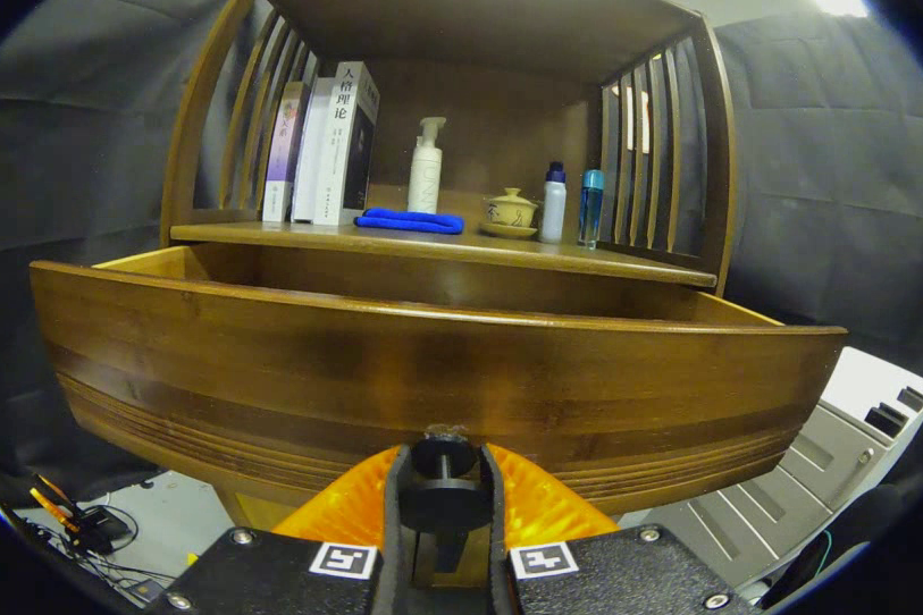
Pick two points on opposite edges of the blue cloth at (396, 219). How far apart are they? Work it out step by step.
True size ≈ 13.6 cm
Endpoints: (359, 216), (462, 225)
Size in pixels = √((462 − 359)² + (225 − 216)²) = 103 px
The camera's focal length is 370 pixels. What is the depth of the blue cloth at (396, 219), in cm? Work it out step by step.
Depth = focal length × true size ÷ size in pixels = 370 × 13.6 ÷ 103 = 48.9 cm
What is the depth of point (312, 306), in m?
0.134
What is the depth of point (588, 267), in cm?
28.9
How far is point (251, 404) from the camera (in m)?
0.144
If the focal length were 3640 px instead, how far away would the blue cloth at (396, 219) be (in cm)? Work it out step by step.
Depth = focal length × true size ÷ size in pixels = 3640 × 13.6 ÷ 103 = 480.6 cm
